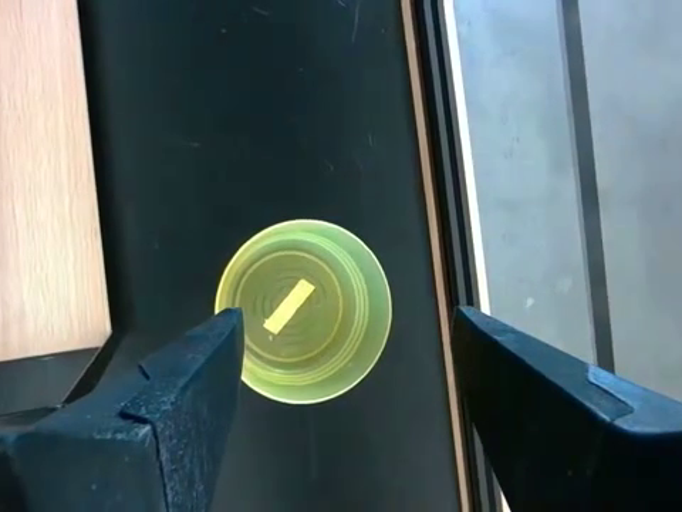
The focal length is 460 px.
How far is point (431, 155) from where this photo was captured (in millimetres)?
384

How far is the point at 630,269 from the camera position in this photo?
63.61 inches

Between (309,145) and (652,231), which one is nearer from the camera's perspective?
(309,145)

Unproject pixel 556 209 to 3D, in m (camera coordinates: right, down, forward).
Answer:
(0.686, -0.147, 1.519)

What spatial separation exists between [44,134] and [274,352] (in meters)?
0.197

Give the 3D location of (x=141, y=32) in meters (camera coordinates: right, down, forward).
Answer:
(-0.137, -0.153, 0.309)

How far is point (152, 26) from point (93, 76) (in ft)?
0.178

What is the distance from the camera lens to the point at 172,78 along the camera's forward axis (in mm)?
315

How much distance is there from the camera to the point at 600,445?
63 mm

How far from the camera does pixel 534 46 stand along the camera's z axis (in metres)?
1.533

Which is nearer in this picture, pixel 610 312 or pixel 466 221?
pixel 466 221

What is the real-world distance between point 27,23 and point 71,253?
13.2cm

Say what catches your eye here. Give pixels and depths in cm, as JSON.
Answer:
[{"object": "yellow bowl", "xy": [303, 309], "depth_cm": 33.7}]

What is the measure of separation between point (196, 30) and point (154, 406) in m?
0.326

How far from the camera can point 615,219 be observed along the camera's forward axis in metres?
1.605

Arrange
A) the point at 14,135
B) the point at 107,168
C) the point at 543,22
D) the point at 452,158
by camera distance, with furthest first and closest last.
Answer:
the point at 543,22 > the point at 452,158 > the point at 107,168 > the point at 14,135

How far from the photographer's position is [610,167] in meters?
1.613

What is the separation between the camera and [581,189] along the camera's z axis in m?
1.561
